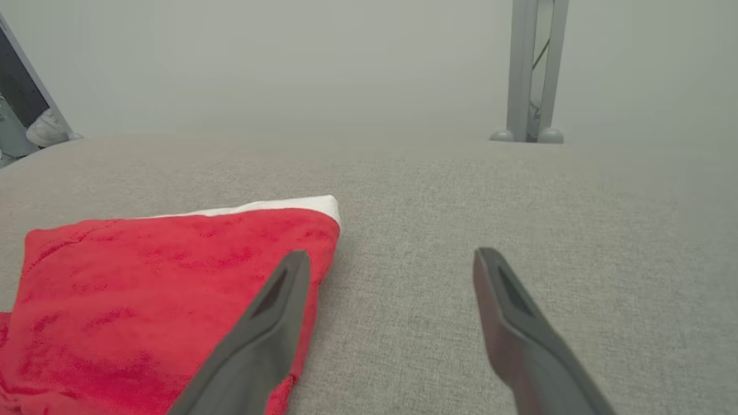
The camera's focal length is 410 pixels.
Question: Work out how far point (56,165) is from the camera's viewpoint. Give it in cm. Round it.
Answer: approx. 49 centimeters

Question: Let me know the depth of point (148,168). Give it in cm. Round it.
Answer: approx. 44 centimeters

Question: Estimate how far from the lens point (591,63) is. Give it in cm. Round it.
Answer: approx. 58 centimeters

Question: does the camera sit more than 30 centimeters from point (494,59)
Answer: yep

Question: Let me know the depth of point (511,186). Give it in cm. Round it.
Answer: approx. 32 centimeters

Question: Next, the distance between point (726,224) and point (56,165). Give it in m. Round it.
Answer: approx. 0.65 meters

